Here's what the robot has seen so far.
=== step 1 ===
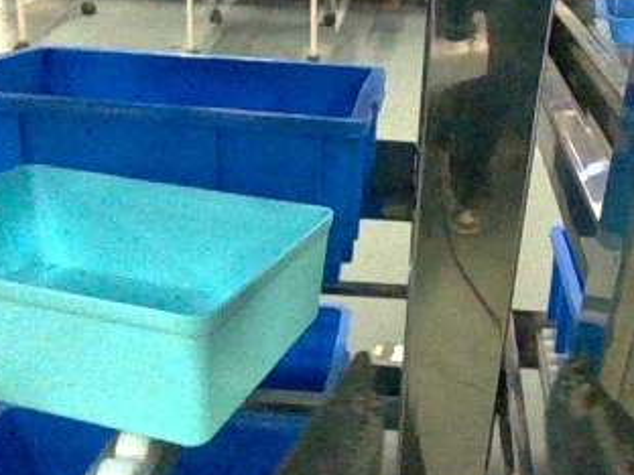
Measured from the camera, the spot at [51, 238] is 829 mm away.
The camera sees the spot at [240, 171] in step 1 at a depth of 799 mm.
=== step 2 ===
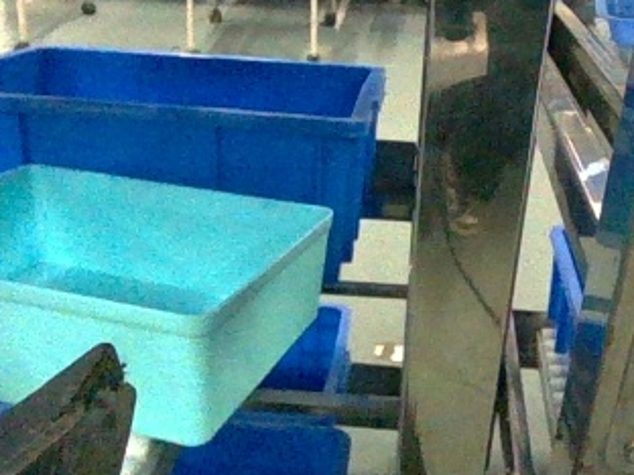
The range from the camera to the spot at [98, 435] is 98 mm.
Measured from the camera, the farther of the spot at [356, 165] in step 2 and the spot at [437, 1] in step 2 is the spot at [356, 165] in step 2.
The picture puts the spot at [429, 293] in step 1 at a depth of 308 mm.
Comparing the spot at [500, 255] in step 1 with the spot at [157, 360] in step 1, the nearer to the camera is the spot at [500, 255] in step 1.
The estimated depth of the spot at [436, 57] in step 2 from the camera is 254 mm.
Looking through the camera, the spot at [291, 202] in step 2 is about 726 mm away.
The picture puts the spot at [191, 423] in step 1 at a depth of 553 mm.
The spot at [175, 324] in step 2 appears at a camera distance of 525 mm.
